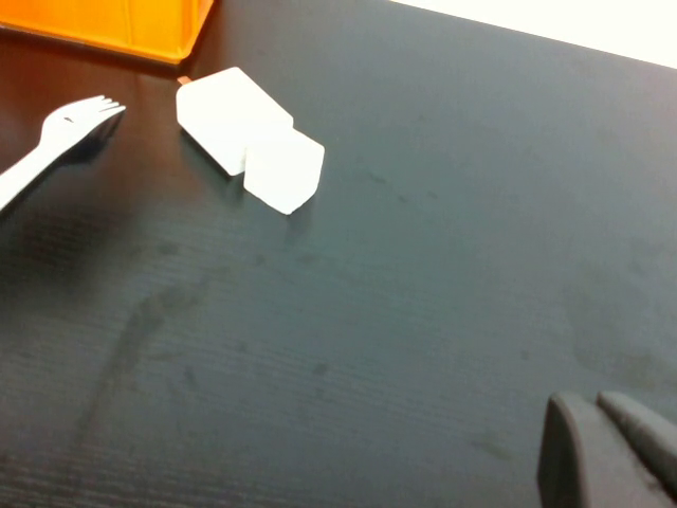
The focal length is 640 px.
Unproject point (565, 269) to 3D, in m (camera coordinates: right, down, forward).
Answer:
(0.130, 0.001, 0.368)

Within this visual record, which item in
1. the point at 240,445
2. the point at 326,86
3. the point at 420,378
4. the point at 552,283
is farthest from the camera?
the point at 326,86

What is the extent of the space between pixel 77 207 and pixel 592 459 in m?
0.299

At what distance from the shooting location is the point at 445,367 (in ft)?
1.027

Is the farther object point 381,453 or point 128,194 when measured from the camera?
point 128,194

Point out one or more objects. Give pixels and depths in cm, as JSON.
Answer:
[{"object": "white blocks", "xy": [255, 143], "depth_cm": 33.8}]

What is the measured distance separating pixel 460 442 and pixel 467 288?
89mm

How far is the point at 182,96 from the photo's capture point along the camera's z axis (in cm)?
35.9

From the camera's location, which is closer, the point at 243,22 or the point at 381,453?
the point at 381,453

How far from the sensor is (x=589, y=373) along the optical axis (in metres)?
0.327

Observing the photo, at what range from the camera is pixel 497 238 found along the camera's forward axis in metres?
0.373

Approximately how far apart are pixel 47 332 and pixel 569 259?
279mm

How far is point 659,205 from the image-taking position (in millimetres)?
418

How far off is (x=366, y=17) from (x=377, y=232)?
21.6 centimetres

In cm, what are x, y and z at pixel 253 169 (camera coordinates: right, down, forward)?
(-4.5, -5.3, 34.6)

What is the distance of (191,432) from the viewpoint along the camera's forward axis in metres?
0.271

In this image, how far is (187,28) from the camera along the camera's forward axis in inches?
16.04

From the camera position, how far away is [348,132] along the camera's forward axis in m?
0.406
